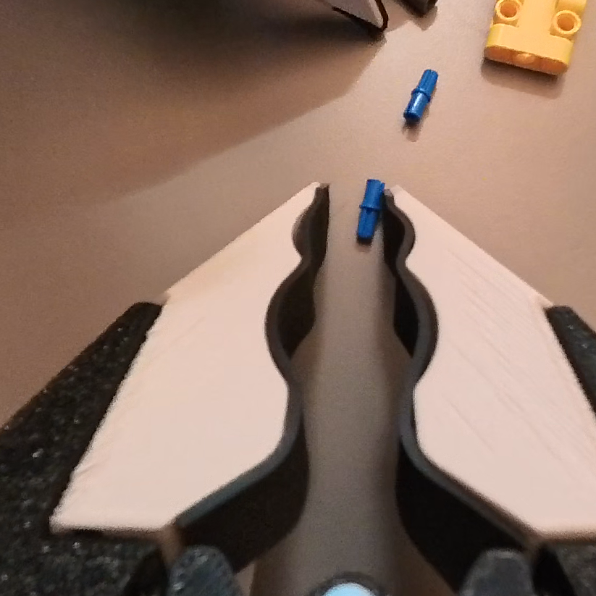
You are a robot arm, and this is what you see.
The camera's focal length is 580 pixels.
- Out of the point at 568,174 and the point at 555,369, which one is the farther away?
- The point at 568,174.
- Out of the point at 555,130 and the point at 301,284, which one is the farther away?
- The point at 555,130.
- Length of the straight line joining the blue pin at 368,209 and the point at 426,66 in cm?
- 4.7 centimeters.
- What's the straight distance from the point at 555,369 over to the point at 301,284 in cm?
- 4.4 centimeters.
